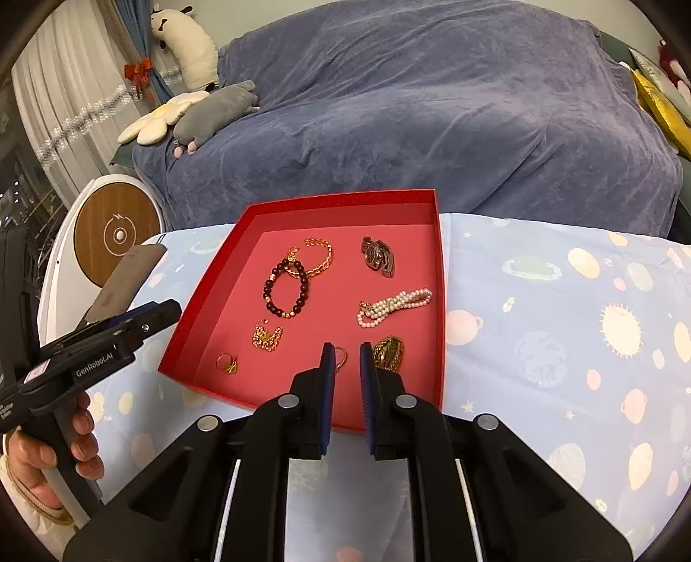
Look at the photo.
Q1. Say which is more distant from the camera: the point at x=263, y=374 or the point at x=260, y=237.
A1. the point at x=260, y=237

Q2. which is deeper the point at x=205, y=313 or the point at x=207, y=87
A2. the point at x=207, y=87

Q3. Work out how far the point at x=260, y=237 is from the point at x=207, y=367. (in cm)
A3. around 19.3 centimetres

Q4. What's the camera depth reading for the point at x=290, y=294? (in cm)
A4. around 28.3 centimetres

